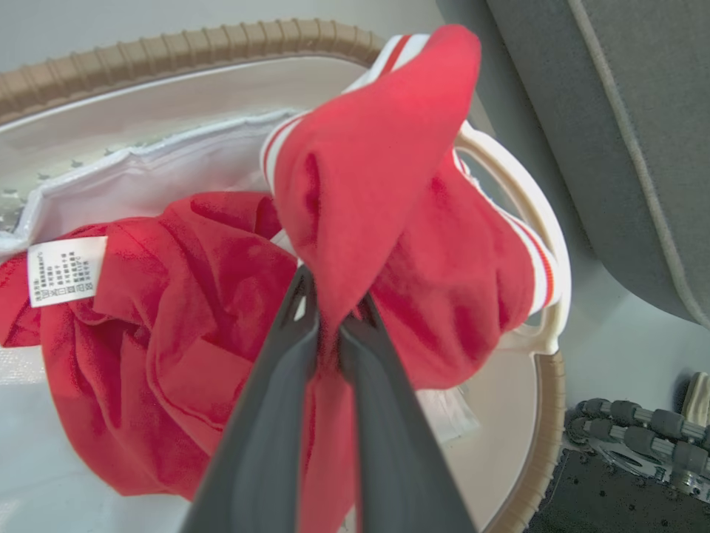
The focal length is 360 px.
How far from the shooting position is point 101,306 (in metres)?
0.154

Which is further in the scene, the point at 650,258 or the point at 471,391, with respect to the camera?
the point at 650,258

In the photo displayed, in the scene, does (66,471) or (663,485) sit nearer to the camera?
(66,471)

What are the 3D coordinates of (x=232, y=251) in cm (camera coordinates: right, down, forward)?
(-6.0, -0.8, 17.4)

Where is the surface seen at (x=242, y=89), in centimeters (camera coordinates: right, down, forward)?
(-4.7, -7.5, 14.5)

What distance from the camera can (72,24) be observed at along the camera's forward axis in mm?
213

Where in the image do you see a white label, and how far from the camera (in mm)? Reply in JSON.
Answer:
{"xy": [66, 269], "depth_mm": 150}

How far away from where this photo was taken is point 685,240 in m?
0.311

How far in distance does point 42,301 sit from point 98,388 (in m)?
0.048

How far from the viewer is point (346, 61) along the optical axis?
150 mm

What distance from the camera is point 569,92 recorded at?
0.323 m

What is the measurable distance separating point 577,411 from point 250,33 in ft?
1.502

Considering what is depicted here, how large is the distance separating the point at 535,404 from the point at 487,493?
4.9 cm

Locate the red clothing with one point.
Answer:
[370, 178]

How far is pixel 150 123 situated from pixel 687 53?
33.5cm

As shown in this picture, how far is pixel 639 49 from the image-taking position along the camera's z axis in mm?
262

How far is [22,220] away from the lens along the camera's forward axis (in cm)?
12.4

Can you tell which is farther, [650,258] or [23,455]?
[650,258]

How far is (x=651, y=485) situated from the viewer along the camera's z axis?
321mm
